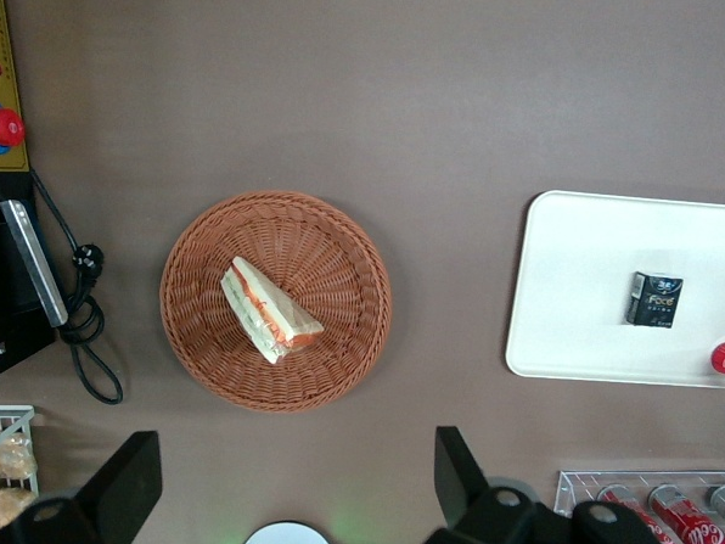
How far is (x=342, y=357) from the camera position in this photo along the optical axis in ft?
2.126

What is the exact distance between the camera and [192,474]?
0.705 metres

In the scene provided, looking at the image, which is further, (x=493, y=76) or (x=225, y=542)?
(x=225, y=542)

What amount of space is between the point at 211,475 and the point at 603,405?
600 millimetres

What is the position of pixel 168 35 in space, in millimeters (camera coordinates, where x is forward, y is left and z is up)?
(577, 238, 289)

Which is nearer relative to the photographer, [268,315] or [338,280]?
[268,315]

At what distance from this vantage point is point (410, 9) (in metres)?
0.579

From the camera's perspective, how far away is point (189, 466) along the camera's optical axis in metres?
0.702

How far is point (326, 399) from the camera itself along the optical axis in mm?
631

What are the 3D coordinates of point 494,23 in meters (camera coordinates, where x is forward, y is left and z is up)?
(0.585, -0.163, 0.307)

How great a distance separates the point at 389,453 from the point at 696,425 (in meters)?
0.468

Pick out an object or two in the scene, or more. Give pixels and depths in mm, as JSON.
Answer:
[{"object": "small black box", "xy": [653, 299], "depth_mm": 638}, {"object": "sandwich", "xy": [269, 312], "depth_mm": 553}, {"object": "cream tray", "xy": [568, 327], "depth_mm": 672}, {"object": "round reddish-brown wicker basket", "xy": [198, 346], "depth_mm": 628}]

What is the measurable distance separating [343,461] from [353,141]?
466mm

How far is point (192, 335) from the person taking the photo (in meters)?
0.625

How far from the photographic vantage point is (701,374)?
694 mm

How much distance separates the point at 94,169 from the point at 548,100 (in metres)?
0.592

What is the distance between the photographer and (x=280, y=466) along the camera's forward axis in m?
0.707

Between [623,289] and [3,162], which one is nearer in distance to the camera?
[3,162]
